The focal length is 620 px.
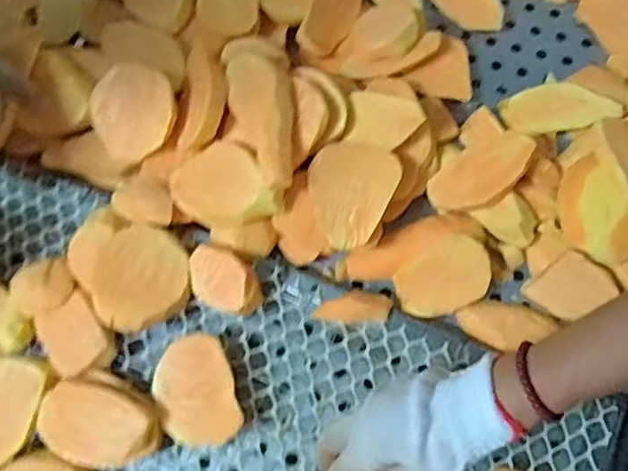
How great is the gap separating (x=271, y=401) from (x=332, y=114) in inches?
9.96

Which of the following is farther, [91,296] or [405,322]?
[91,296]

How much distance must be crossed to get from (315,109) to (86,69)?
23.1 cm

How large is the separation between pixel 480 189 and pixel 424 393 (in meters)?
0.195

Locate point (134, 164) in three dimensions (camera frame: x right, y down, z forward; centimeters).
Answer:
(-16.0, -6.6, 60.9)

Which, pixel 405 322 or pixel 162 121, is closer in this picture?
pixel 405 322

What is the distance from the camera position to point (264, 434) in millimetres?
526

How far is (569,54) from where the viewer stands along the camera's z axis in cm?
59.2

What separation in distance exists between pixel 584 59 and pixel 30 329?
567mm

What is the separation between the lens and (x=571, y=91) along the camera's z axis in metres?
0.550

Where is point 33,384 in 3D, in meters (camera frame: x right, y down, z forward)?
(-0.221, 0.120, 0.554)

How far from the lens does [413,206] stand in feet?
1.858

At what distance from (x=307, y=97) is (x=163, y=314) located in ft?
0.724

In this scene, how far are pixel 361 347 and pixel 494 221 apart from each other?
0.528 feet

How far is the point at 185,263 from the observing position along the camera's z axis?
0.557 m

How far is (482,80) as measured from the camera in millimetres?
601

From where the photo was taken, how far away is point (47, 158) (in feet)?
2.045

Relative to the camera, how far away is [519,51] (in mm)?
604

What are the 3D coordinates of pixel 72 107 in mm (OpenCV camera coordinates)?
(-215, -118, 614)

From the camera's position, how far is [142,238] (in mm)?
568
